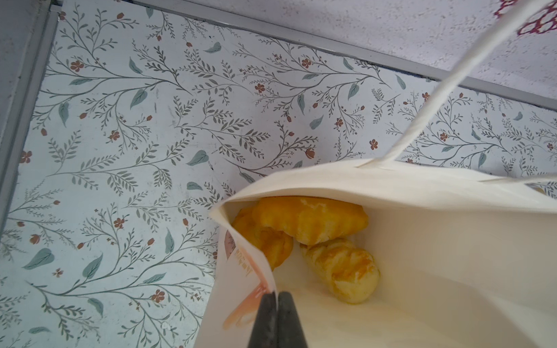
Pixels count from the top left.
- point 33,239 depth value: 288 millimeters
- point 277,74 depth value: 379 millimeters
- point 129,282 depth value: 303 millimeters
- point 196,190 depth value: 333 millimeters
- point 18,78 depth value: 346 millimeters
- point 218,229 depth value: 331 millimeters
